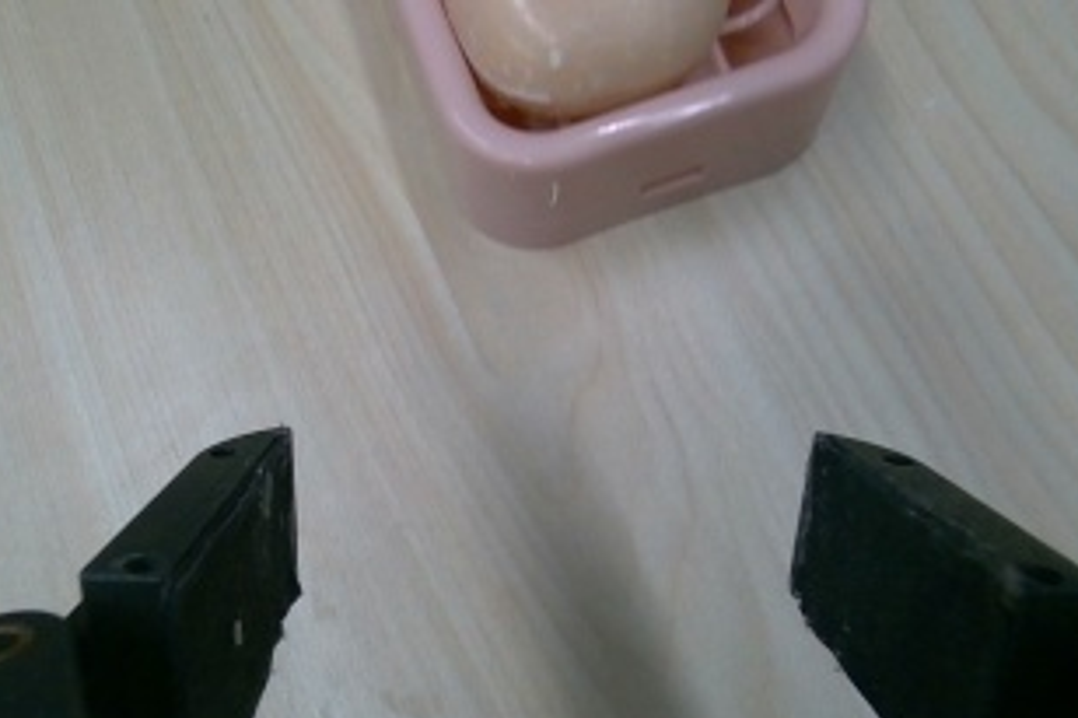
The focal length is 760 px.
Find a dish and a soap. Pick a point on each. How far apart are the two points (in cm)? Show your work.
Dish: at (642, 131), depth ≈ 14.1 cm
Soap: at (579, 47), depth ≈ 13.8 cm
Difference in the image plane ≈ 1.9 cm
Depth difference = 14.1 − 13.8 = 0.3 cm
Distance = √(difference in the image plane² + depth difference²) = √(1.9² + 0.3²) = 1.9 cm
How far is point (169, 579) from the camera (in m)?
0.065
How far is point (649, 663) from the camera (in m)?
0.153
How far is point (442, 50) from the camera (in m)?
0.146
